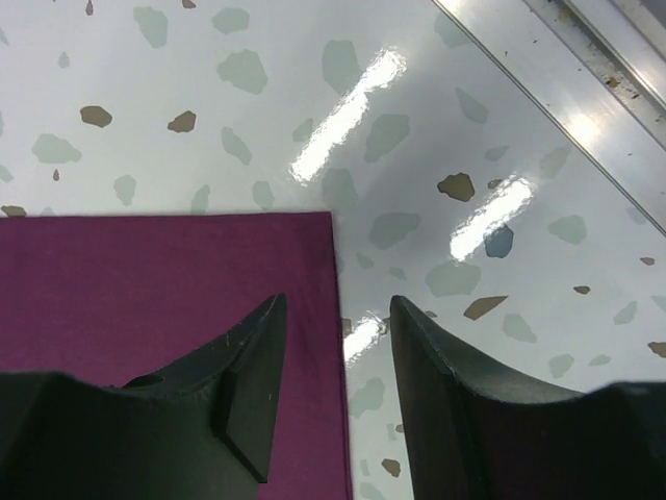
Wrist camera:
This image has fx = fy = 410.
Can you see whether pixel (578, 359) or pixel (515, 148) is farther from the camera?

Pixel (578, 359).

Quick one: depth of pixel (240, 326)?

Approx. 11 cm.

Pixel (358, 298) is how far from the camera?

Approx. 18 cm.

what depth is pixel (436, 133) at

Approx. 15 cm.

If I'm looking through this camera, how far away is pixel (365, 336)?

Approx. 19 cm.

